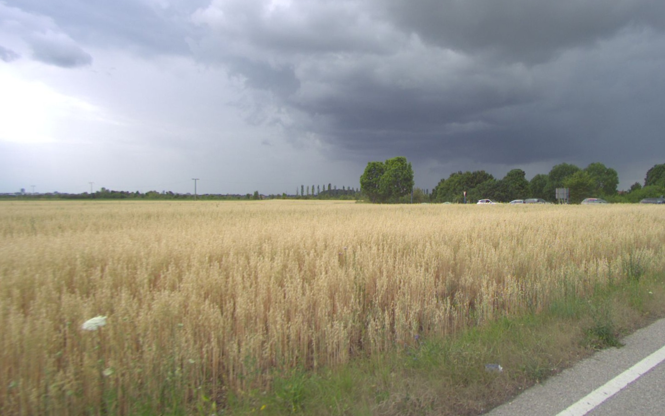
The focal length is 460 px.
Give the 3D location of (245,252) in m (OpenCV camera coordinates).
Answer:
(-1.01, 0.50, 5.45)

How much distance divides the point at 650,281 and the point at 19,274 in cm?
792

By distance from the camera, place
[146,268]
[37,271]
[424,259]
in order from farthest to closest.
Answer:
[424,259] > [146,268] > [37,271]

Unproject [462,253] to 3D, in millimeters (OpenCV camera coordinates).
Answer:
(1907, 629, 6562)

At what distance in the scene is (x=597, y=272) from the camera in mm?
7065

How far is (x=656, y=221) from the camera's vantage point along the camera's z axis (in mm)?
11480

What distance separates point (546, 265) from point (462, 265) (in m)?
1.25

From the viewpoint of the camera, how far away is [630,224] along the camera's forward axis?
417 inches

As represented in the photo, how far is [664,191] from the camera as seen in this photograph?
6946 centimetres

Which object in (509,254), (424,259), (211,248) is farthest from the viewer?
(509,254)

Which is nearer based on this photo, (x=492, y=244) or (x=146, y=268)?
(x=146, y=268)

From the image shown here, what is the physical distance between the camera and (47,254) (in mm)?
4320

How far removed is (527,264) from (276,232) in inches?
160

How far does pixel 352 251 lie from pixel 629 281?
15.0 ft

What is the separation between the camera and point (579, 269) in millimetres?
6665

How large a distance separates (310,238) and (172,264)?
85.4 inches

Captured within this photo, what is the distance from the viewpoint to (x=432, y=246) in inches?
260

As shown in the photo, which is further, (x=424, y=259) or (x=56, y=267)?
(x=424, y=259)

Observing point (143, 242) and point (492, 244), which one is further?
point (492, 244)

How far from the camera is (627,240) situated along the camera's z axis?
8911mm

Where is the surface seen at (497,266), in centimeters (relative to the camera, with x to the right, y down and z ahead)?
(246, 84, 664)

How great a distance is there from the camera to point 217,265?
5.39 metres

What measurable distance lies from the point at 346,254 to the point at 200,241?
1777 millimetres
